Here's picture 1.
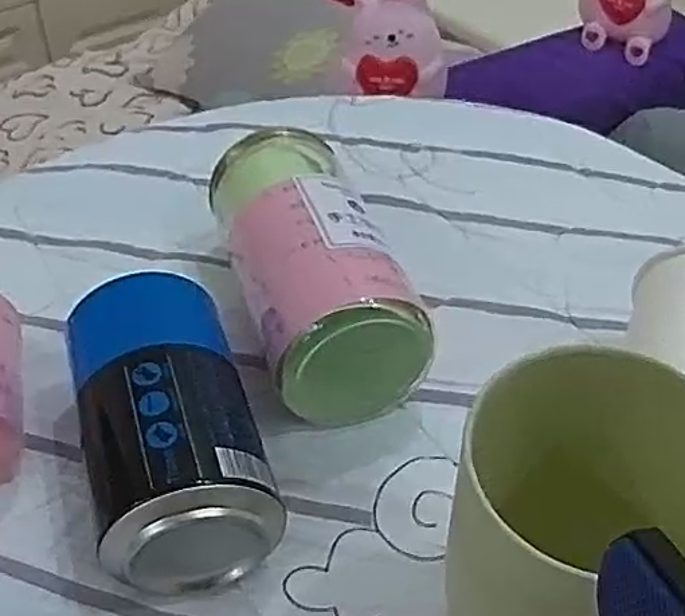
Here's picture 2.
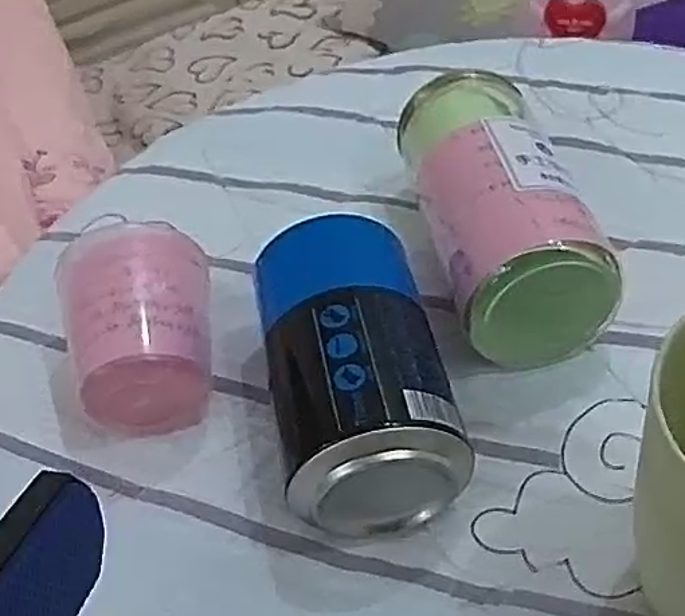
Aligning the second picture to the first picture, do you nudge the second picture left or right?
left
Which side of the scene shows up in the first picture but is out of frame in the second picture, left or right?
right
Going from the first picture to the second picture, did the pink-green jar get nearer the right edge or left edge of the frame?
right edge
